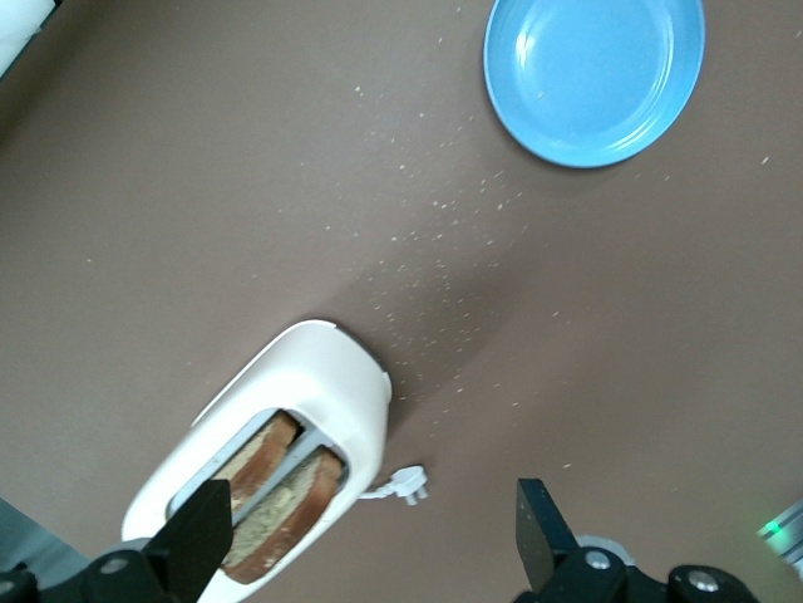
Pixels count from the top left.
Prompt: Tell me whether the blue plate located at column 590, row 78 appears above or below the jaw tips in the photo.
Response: In the photo, the blue plate located at column 590, row 78 is above the jaw tips.

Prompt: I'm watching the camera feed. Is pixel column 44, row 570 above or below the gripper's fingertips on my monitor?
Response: In the image, pixel column 44, row 570 is below the gripper's fingertips.

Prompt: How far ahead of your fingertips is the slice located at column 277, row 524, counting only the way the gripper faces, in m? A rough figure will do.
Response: That'd be 0.15 m.

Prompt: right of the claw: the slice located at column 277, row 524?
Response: No.

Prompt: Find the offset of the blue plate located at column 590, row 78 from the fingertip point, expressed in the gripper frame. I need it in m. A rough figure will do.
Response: The fingertips need to go 0.18 m right, 0.25 m up and 0.32 m forward.

